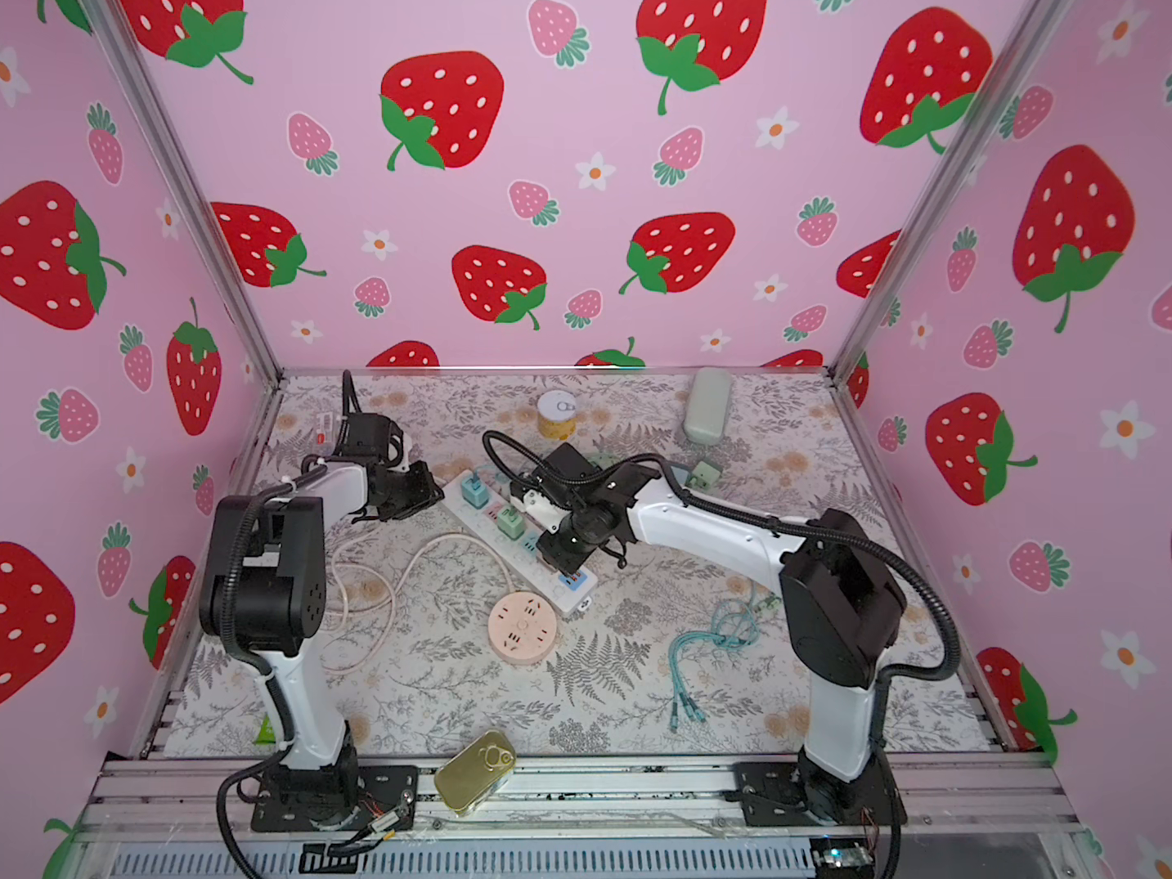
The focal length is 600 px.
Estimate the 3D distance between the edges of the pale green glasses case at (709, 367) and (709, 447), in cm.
18.7
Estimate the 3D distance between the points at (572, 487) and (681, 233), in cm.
57.1
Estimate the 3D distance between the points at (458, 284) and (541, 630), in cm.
63.7
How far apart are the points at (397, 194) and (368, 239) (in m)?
0.104
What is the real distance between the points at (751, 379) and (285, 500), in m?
0.974
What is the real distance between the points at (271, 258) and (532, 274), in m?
0.473
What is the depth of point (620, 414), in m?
1.175
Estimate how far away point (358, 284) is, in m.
1.124
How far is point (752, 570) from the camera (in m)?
0.548
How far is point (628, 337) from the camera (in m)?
1.227
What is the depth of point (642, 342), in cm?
123.0
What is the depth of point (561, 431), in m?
1.107
